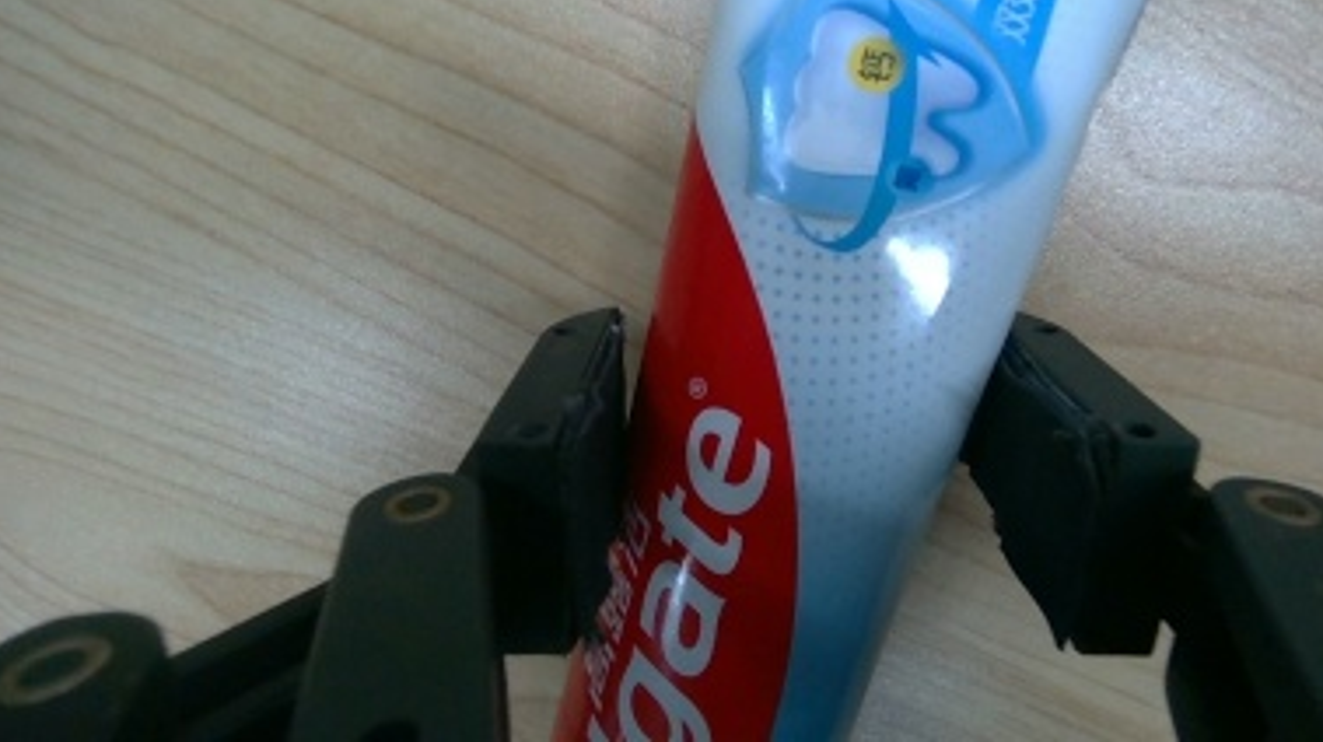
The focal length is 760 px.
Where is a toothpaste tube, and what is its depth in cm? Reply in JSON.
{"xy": [925, 19], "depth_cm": 6.3}
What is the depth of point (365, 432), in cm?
11.9
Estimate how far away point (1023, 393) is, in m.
0.077
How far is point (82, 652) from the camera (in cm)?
5.2
